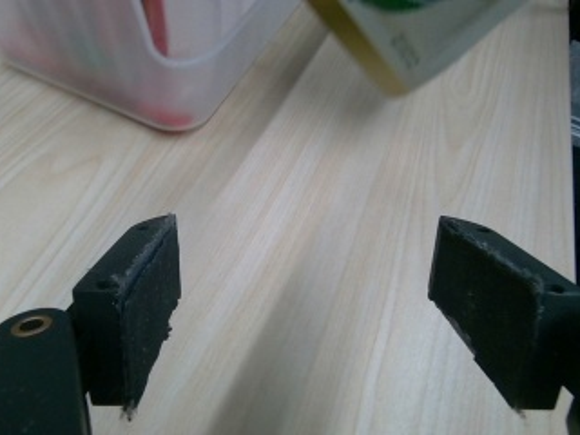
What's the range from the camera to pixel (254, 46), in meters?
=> Approx. 0.227 m
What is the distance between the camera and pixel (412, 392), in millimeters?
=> Approx. 155 mm
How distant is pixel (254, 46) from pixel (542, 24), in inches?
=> Approx. 9.6 in
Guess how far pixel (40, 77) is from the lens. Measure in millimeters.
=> Approx. 203 mm
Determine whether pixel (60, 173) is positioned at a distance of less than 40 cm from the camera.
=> Yes
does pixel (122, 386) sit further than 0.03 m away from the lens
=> Yes
